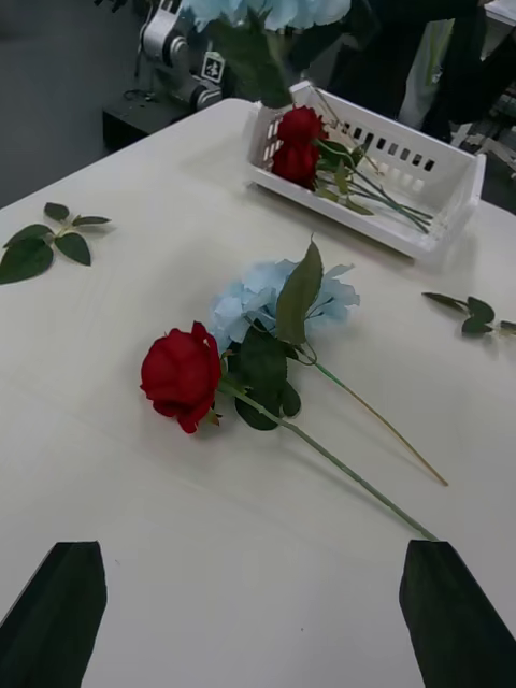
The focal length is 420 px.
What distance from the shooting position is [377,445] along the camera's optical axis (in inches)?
16.49

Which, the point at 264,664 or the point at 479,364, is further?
the point at 479,364

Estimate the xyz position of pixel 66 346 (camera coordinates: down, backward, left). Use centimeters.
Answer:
(0.2, -40.9, 18.5)

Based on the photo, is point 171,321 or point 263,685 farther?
point 171,321

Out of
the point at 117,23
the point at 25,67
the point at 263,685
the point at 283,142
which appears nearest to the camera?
the point at 263,685

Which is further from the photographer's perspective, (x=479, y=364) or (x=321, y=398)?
(x=479, y=364)

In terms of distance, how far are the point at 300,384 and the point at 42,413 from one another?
247mm

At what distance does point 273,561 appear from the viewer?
1.058 feet

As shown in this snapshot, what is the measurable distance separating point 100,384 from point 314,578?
0.809 feet

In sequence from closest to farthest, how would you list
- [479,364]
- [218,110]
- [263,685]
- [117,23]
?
[263,685] < [479,364] < [218,110] < [117,23]

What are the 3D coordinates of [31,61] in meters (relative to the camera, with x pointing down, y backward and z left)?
(-1.868, -2.749, 1.476)

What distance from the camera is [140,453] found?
1.166ft

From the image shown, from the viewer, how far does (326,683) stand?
278 mm

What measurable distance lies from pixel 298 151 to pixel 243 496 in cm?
53.3

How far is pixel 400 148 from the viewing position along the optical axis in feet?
2.631

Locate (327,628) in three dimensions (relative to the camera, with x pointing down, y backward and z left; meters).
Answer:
(0.204, -0.300, -0.052)

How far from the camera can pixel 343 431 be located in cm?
42.0

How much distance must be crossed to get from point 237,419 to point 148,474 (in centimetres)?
9.6

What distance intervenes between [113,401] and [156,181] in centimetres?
41.2

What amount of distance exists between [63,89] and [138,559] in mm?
3086

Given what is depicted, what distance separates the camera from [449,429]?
0.456 m

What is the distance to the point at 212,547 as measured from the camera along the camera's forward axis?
0.319 meters

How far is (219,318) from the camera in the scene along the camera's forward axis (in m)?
0.399
